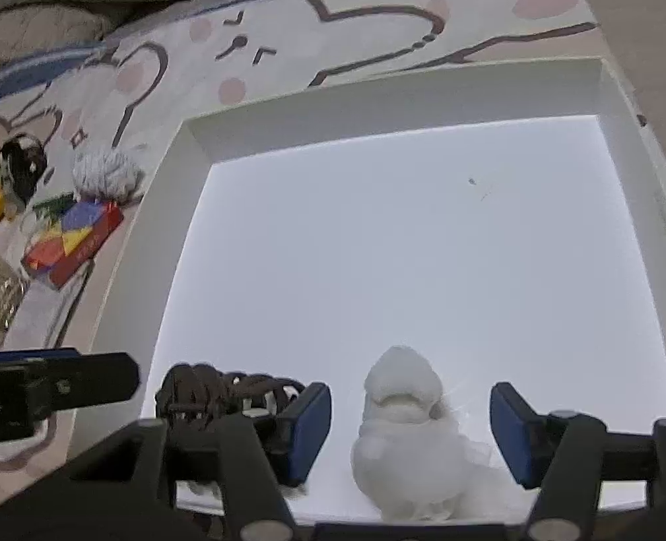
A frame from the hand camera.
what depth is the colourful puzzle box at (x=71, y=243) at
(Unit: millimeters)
368 millimeters.
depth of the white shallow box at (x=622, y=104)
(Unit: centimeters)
24.3 centimeters.
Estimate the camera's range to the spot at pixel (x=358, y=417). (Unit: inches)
9.6 inches.
